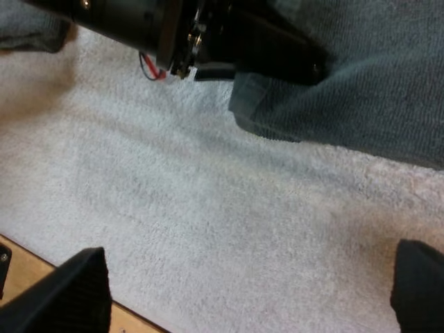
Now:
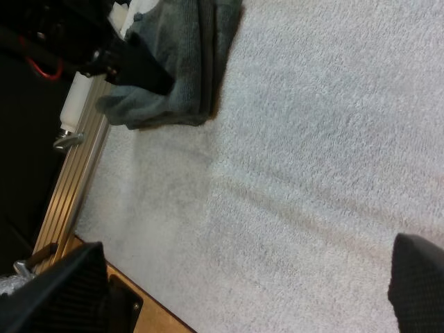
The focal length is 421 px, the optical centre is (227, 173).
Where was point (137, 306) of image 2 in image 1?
[5, 257]
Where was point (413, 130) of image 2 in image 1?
hidden
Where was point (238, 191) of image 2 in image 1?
[106, 123]
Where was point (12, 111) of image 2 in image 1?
out of view
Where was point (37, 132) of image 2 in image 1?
out of view
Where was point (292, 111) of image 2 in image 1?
hidden
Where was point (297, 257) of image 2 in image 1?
[171, 186]
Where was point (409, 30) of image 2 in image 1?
out of view
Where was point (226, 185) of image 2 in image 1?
[93, 117]
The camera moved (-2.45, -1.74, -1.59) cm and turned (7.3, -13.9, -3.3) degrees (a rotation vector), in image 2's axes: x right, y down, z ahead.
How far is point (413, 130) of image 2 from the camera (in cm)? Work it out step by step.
In image 1: hidden, so can't triangulate
Estimated depth ≈ 33.2 cm
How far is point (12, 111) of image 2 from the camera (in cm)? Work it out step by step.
In image 1: out of view, so can't triangulate
Estimated depth ≈ 96.3 cm
